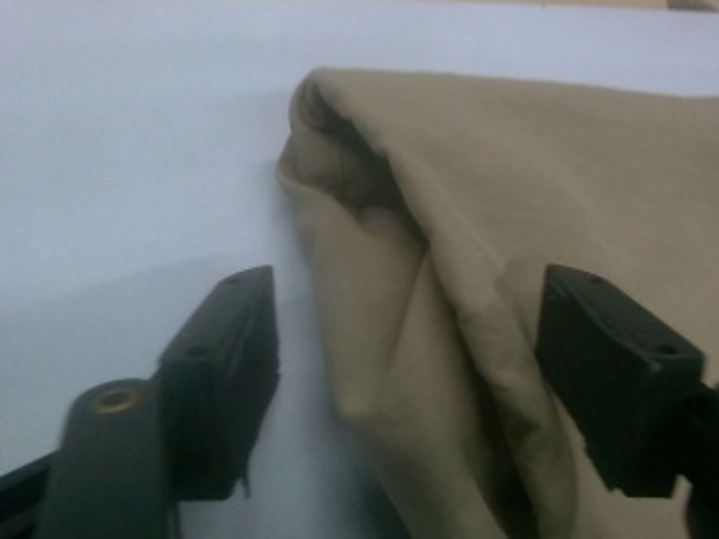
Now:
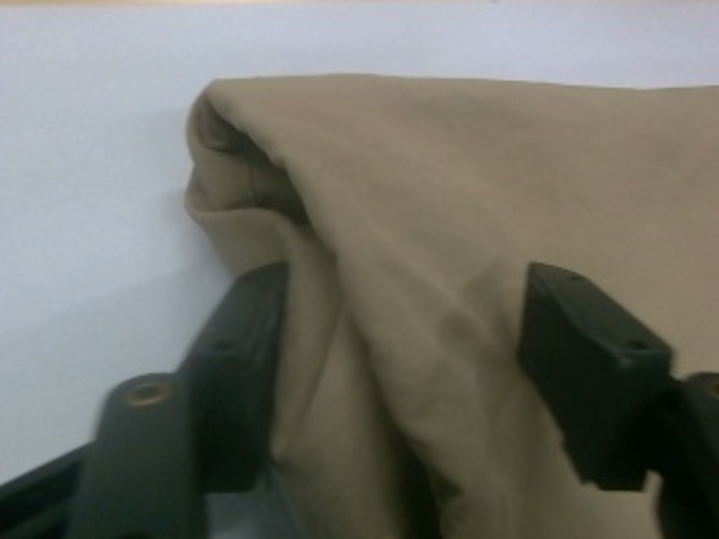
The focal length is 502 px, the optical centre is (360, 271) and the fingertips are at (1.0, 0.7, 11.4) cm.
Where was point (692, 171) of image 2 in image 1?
out of view
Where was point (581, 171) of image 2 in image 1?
[633, 166]
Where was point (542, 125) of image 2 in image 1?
[601, 123]
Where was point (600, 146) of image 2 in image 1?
[650, 144]
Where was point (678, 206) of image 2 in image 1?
[716, 201]
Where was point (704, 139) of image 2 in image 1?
out of view
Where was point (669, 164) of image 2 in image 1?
[710, 164]
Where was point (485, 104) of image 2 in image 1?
[551, 101]
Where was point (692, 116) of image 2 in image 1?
out of view
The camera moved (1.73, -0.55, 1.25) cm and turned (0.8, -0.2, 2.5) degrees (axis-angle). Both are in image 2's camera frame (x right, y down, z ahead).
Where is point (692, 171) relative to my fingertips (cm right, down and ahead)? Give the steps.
In image 1: out of view, so can't triangulate
Depth ≈ 12.9 cm
Right of the camera = (x - centre x) × depth / focal length = (692 - 360) × 12.9 / 502 = 8.5 cm
Down from the camera = (y - centre y) × depth / focal length = (171 - 271) × 12.9 / 502 = -2.6 cm
From the fingertips = (right, down, depth) - fingertips = (8.5, -2.6, 12.9) - (1.0, 0.7, 11.4) = (7.5, -3.3, 1.5) cm
Would closing now pinch that exact spot? no
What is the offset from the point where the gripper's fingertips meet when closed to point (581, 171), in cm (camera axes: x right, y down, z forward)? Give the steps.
In image 1: (633, 166)
Lens distortion: small
With the camera's turn undone = (633, 166) rotated by (-0.8, 0.2, -2.5) degrees = (630, 161)
Shift in x = 630 - 581 = 49 px
Pixels from centre = 630 - 360 = 270 px
Depth = (focal length × move right - pixels from centre × move ahead) / shift = (502 × 1.73 - 270 × 1.25) / 49 = (868.46 - 337.5) / 49 = 530.96 / 49 = 10.8 cm
Right of the camera = (x - centre x) × depth / focal length = (581 - 360) × 10.8 / 502 = 4.8 cm
Down from the camera = (y - centre y) × depth / focal length = (171 - 271) × 10.8 / 502 = -2.2 cm
From the fingertips = (right, down, depth) - fingertips = (4.8, -2.2, 10.8) - (1.0, 0.7, 11.4) = (3.8, -2.9, -0.6) cm
Would closing now pinch that exact spot? no
